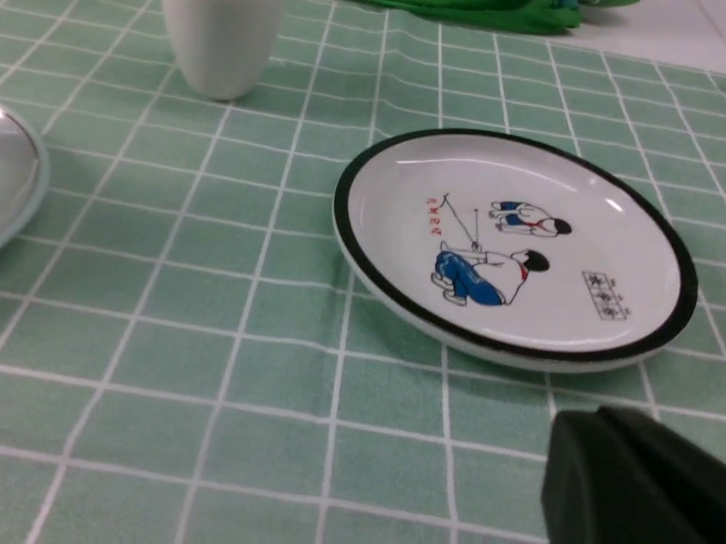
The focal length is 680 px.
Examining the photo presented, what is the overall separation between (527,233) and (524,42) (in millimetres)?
282

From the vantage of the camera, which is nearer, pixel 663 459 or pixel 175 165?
pixel 663 459

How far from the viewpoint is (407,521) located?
0.851 feet

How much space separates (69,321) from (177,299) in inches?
1.90

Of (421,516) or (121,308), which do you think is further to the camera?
(121,308)

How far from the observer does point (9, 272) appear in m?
0.321

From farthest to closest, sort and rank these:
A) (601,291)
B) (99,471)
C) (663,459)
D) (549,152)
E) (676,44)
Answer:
1. (676,44)
2. (549,152)
3. (601,291)
4. (99,471)
5. (663,459)

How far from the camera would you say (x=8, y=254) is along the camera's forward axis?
1.082 feet

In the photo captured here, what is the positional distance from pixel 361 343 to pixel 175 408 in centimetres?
9.1

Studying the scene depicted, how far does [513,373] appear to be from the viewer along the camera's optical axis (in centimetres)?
32.7

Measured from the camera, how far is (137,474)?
0.838 ft

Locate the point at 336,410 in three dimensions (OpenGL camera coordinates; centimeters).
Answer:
(-1.1, -6.0, -29.3)

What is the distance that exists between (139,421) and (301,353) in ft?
0.252

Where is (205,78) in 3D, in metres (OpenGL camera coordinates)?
(-0.104, 0.127, -0.451)

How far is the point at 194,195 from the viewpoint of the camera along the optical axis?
0.387 meters

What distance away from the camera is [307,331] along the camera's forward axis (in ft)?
1.064

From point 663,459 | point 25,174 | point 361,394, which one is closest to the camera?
point 663,459

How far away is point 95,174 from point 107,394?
0.157 meters

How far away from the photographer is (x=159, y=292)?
0.328 metres

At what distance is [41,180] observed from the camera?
0.343 meters

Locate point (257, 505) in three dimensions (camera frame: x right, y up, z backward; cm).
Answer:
(-3.9, -8.7, -25.4)

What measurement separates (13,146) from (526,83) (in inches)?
15.05

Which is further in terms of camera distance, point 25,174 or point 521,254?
point 521,254
